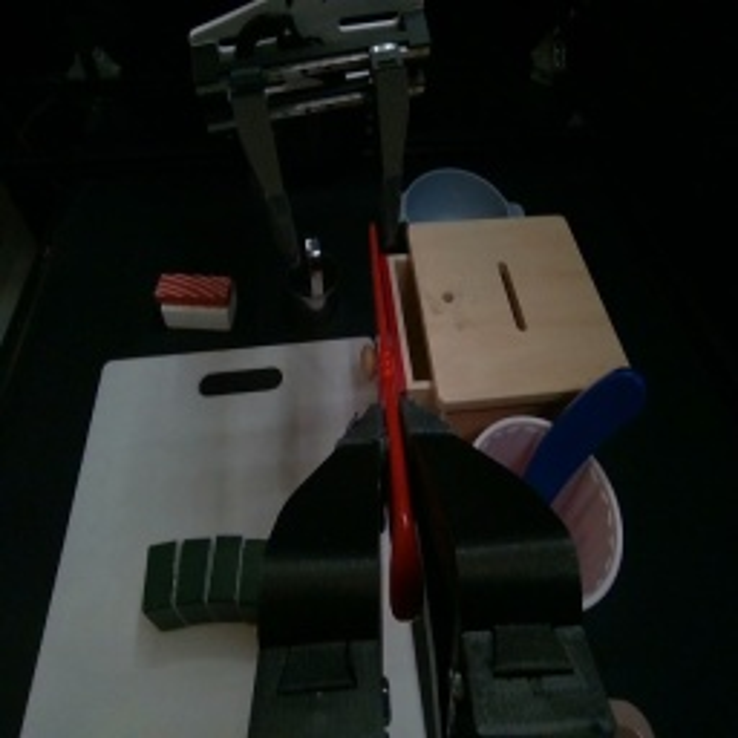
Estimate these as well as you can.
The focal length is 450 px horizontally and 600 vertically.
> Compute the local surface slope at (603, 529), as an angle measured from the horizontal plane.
76 degrees
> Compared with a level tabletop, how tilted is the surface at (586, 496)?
75 degrees
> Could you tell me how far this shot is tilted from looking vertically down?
39 degrees
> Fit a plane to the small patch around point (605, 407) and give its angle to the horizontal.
70 degrees
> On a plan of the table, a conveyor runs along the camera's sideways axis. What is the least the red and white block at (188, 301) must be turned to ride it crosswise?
87 degrees
